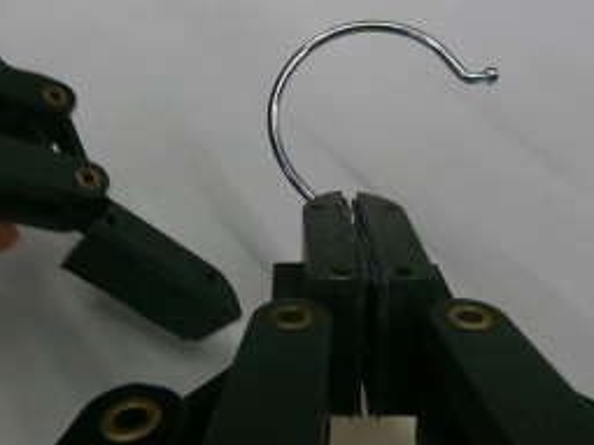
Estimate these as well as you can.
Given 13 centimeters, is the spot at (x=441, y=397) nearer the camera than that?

Yes

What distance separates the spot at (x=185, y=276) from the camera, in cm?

~12.1 centimeters

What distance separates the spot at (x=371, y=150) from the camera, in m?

~0.173 meters

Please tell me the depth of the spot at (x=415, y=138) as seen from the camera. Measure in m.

~0.175 meters

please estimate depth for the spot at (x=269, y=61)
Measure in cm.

~19.3 centimeters

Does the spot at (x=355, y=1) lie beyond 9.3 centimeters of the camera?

Yes

